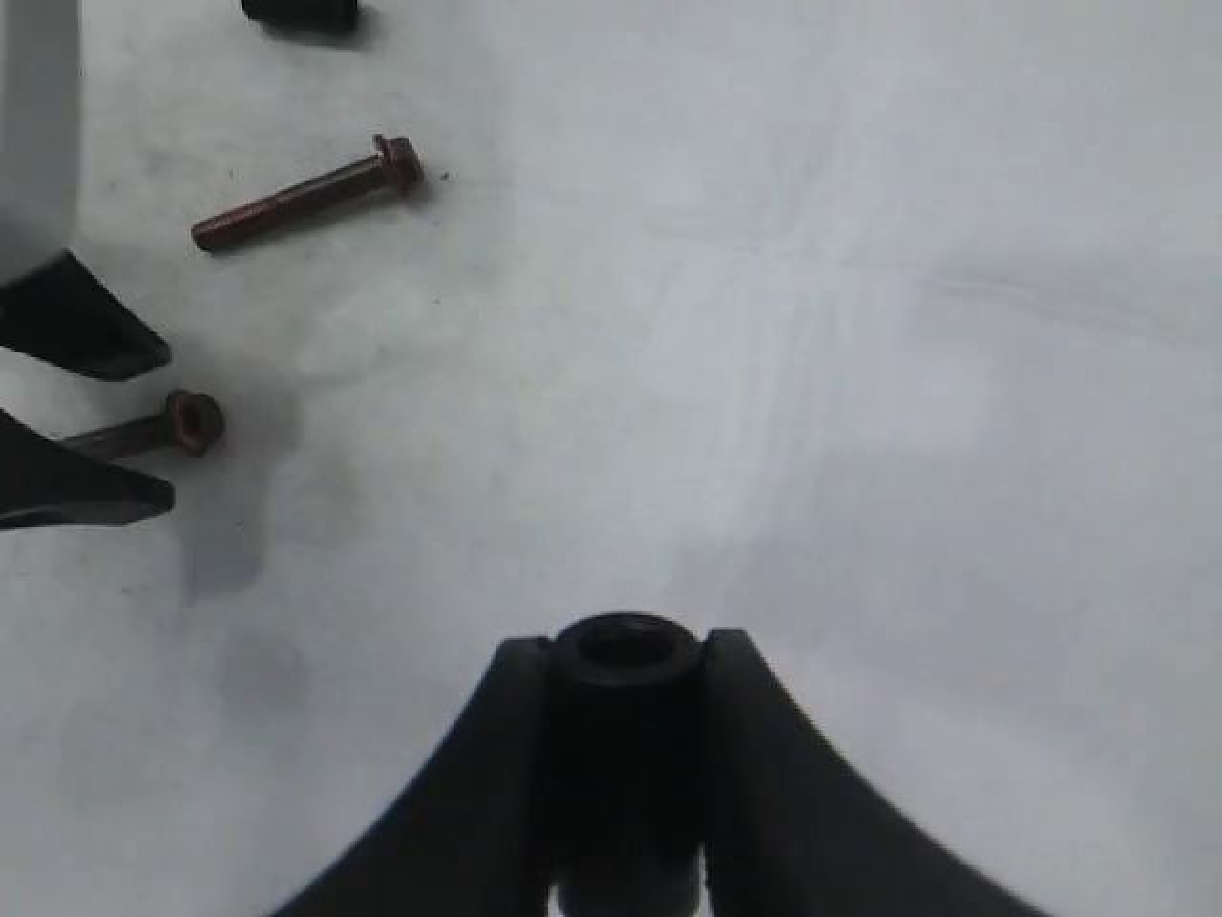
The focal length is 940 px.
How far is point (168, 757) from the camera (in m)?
0.274
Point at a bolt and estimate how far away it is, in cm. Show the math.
Location: (392, 167)
Edges: (195, 224), (415, 156)
Size in pixels = √((415 − 195)² + (224 − 156)²) = 230 px
Actual size ≈ 7.4 cm
Distance = focal length × actual size ÷ size in pixels = 940 × 7.4 ÷ 230 = 30.2 cm
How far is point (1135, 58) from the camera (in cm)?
31.9
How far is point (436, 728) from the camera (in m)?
0.274
